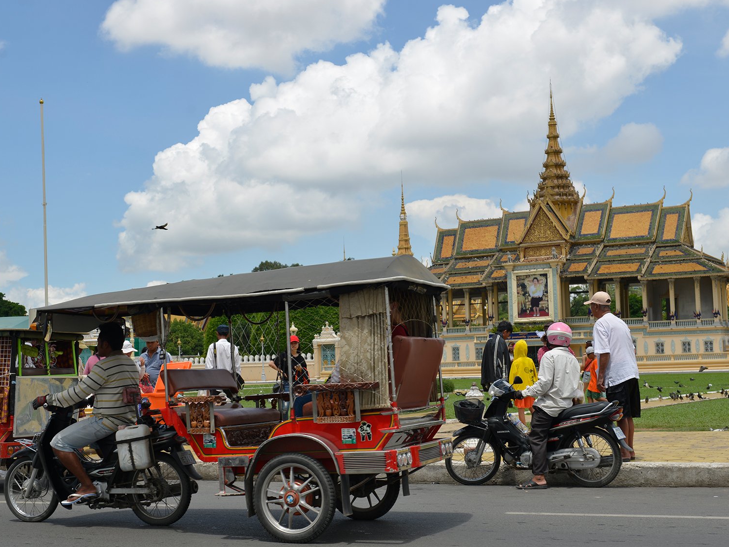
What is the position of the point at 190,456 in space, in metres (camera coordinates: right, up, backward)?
(-1.40, -1.47, -7.27)

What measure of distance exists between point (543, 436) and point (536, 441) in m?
0.10

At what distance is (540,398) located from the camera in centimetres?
897

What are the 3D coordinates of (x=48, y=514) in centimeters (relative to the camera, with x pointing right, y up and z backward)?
(-270, -206, -769)

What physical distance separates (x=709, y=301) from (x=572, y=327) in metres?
9.27

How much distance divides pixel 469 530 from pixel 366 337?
1.72m

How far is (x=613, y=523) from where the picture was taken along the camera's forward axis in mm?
7088

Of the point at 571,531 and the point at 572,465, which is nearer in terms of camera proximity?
the point at 571,531

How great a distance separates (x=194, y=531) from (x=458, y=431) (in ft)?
11.7

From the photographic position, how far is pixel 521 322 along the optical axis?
63.1m

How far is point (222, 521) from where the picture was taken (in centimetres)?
770

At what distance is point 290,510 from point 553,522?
2134 mm

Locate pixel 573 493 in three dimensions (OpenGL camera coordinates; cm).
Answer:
(204, -214, -890)

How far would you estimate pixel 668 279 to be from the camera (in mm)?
61597

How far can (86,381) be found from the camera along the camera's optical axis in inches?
287

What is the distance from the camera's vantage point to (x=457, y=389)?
3393 centimetres

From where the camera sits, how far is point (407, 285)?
6.84 m

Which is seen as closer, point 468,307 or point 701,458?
point 701,458

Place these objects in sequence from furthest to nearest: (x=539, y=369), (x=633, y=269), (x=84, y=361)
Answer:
(x=633, y=269) > (x=84, y=361) > (x=539, y=369)

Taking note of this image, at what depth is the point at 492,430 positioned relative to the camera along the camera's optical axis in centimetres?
941

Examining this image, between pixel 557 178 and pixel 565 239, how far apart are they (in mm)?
6794

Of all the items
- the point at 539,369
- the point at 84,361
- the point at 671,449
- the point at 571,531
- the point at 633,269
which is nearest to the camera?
the point at 571,531
